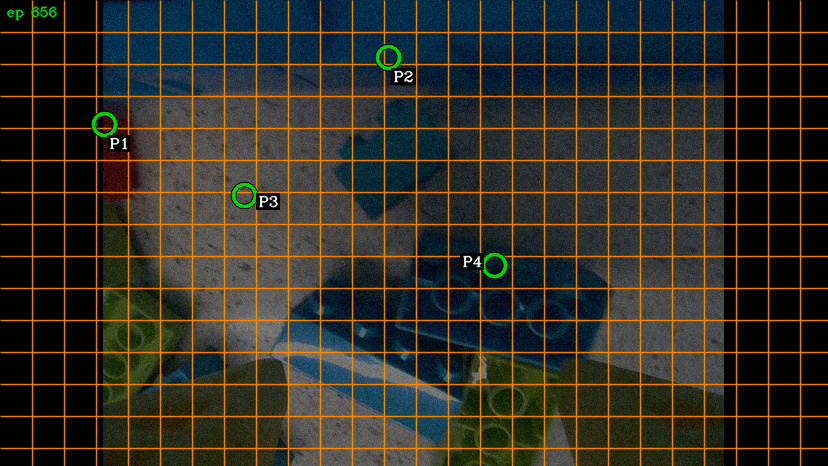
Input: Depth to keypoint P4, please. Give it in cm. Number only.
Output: 13.3
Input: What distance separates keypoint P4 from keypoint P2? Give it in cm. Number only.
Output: 7.8
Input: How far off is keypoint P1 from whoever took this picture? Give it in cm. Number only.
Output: 13.9
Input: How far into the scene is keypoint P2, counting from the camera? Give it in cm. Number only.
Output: 8.2
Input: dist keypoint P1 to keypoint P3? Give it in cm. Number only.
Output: 5.5
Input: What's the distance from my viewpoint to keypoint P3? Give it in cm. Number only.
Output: 15.1
